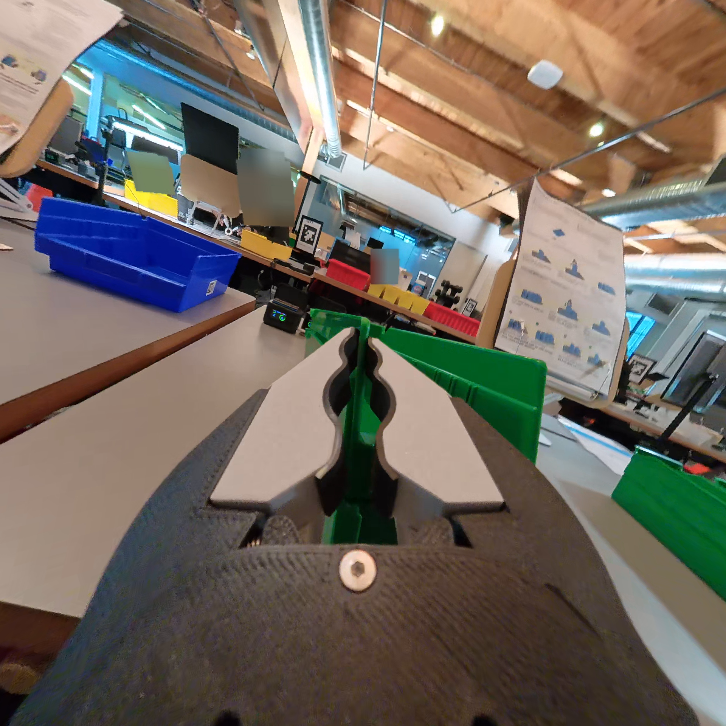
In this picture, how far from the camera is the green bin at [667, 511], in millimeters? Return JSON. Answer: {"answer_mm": 465}
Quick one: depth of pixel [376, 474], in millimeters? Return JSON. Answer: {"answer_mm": 78}
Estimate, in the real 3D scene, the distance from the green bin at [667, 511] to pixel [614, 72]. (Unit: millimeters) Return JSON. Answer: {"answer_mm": 4014}
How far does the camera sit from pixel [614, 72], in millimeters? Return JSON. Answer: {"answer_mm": 2711}
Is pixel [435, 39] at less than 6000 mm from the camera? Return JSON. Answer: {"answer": true}
